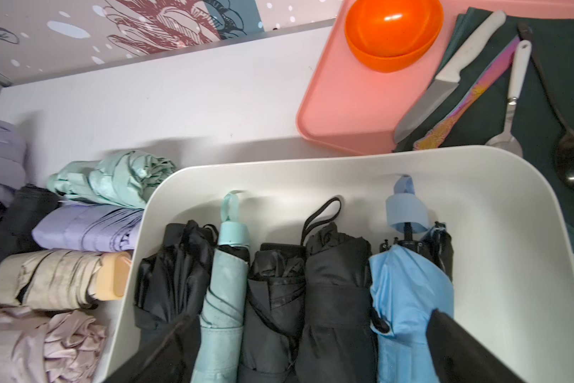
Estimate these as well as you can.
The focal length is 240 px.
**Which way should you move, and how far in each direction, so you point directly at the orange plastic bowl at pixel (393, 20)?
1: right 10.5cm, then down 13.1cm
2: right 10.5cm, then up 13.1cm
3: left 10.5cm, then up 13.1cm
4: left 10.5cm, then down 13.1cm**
2: right 10.5cm, then up 13.1cm

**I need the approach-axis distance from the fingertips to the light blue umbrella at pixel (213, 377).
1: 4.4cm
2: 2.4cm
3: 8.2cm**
1: 4.4cm

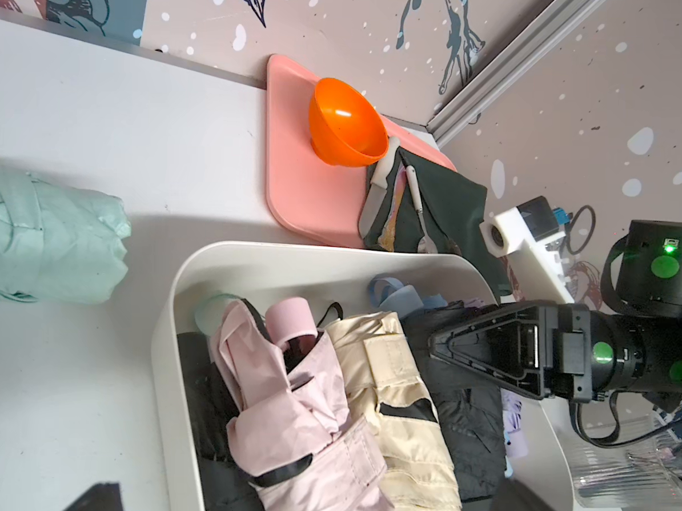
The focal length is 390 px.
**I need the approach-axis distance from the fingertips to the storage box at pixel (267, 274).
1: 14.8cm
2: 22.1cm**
2: 22.1cm

